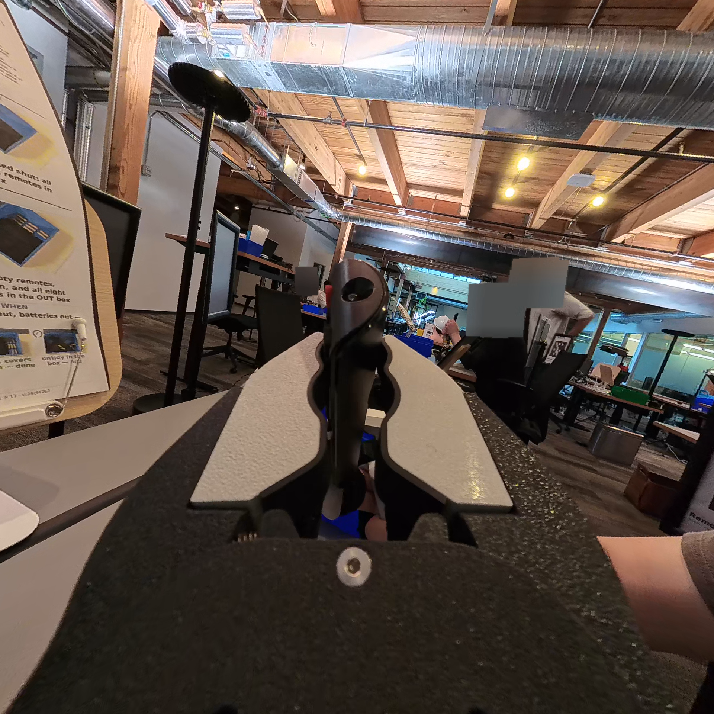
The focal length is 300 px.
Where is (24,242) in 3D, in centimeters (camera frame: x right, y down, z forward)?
(-29.6, -10.2, 26.6)

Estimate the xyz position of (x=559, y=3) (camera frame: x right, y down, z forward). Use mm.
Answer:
(1482, -2594, 2196)

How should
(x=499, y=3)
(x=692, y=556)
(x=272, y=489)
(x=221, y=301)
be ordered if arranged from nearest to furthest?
(x=272, y=489)
(x=692, y=556)
(x=221, y=301)
(x=499, y=3)

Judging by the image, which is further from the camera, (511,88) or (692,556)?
(511,88)

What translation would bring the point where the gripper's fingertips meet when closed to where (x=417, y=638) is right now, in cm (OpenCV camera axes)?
(0.9, 4.7, -10.2)

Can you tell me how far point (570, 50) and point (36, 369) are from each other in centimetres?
277.0

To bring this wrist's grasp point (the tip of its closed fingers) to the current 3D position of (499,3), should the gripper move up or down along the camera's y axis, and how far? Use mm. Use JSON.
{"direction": "up", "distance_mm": 2284}

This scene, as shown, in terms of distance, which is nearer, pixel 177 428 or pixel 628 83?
pixel 177 428

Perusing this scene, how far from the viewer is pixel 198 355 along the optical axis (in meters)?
0.986

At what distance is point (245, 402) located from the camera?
8.8 centimetres

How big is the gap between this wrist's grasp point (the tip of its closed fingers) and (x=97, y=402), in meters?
0.325

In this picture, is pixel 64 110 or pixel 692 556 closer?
pixel 692 556

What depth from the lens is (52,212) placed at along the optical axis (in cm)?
28.6

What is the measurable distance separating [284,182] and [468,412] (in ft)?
19.134

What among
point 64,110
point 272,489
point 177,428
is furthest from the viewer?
point 64,110

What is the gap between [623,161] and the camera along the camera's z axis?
3.603m

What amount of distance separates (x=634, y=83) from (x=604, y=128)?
160.2 cm

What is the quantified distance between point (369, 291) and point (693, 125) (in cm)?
310.1

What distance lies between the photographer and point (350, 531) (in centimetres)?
40.3

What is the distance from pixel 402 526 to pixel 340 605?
191 millimetres

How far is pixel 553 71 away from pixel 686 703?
303.5 centimetres

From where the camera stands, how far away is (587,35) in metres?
1.709

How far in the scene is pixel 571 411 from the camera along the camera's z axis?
453.6 cm

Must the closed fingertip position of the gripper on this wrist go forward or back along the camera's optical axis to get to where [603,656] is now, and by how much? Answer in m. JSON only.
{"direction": "back", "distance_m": 0.103}

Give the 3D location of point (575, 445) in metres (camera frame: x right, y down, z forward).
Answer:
(2.770, 1.118, 3.792)

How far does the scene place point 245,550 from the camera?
0.051m

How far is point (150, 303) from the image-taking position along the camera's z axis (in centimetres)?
492.5
